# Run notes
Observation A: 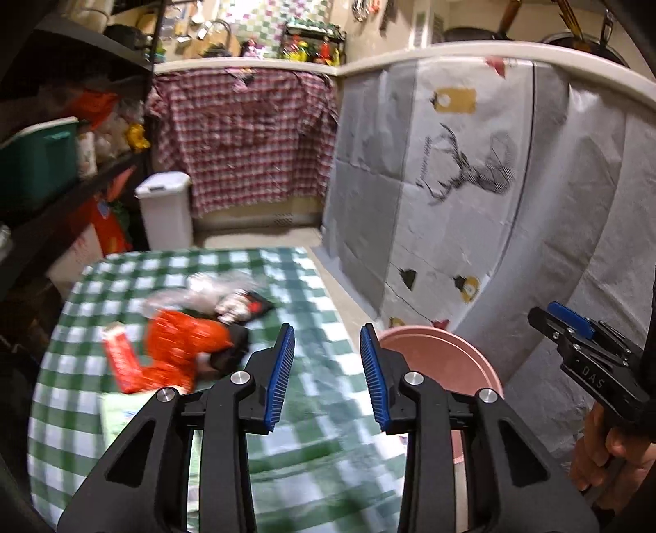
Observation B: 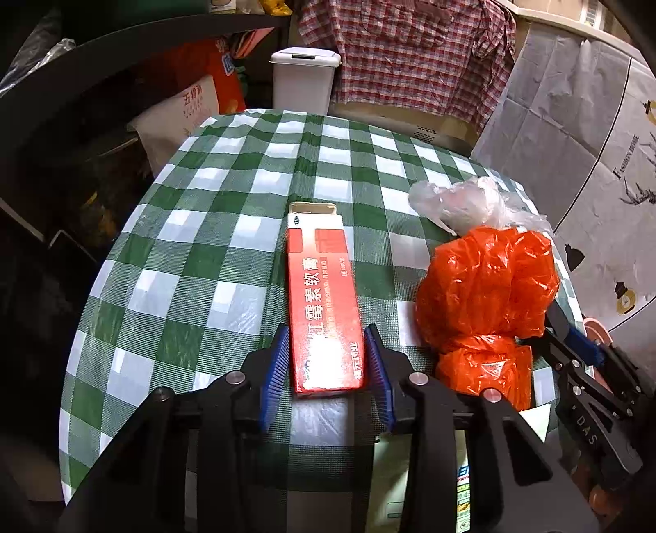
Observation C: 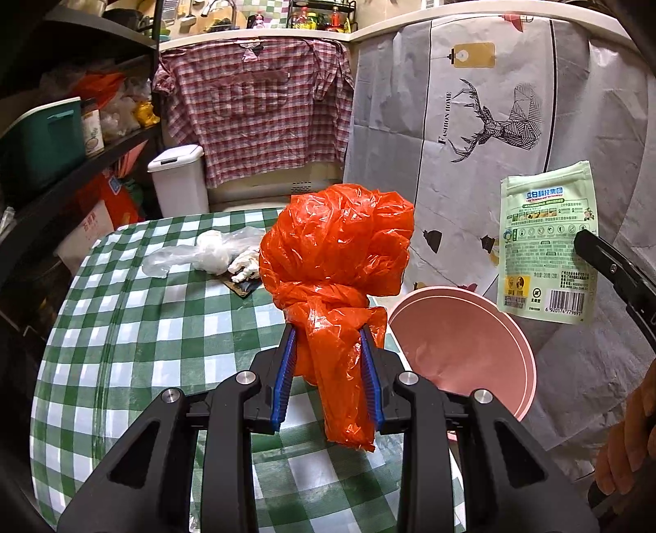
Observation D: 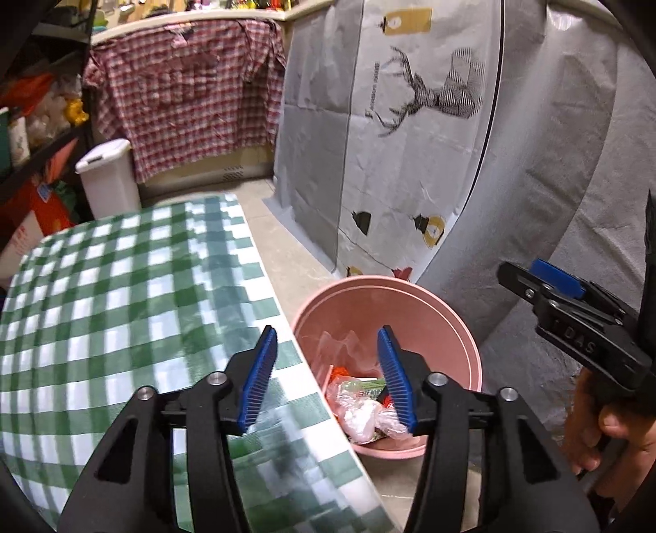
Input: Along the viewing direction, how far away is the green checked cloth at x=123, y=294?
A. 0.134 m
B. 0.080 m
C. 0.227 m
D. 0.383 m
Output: C. 0.227 m
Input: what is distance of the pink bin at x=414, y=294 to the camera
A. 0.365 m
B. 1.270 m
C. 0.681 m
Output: A. 0.365 m
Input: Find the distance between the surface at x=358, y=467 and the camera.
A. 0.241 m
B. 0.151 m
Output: B. 0.151 m
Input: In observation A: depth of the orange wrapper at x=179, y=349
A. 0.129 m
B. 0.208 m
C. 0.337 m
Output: B. 0.208 m
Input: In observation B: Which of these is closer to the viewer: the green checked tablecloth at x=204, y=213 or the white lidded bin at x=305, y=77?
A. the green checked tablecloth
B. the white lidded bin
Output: A. the green checked tablecloth
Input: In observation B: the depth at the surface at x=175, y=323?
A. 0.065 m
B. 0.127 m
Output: B. 0.127 m
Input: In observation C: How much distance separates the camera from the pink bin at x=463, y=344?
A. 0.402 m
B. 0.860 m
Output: A. 0.402 m
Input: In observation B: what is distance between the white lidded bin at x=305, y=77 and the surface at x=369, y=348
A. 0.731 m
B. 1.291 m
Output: A. 0.731 m
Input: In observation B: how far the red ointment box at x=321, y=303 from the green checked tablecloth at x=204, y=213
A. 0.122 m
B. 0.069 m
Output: A. 0.122 m
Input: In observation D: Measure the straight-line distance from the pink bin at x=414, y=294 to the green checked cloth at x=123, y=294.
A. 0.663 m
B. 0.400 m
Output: B. 0.400 m
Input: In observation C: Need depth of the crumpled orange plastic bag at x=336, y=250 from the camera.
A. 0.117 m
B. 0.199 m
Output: A. 0.117 m
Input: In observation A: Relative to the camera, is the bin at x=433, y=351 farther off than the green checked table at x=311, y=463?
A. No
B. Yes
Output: B. Yes
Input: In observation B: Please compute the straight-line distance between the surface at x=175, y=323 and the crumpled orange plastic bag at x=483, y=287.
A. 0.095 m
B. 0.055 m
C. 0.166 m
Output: C. 0.166 m
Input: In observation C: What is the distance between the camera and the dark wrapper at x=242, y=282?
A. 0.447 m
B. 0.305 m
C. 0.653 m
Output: B. 0.305 m
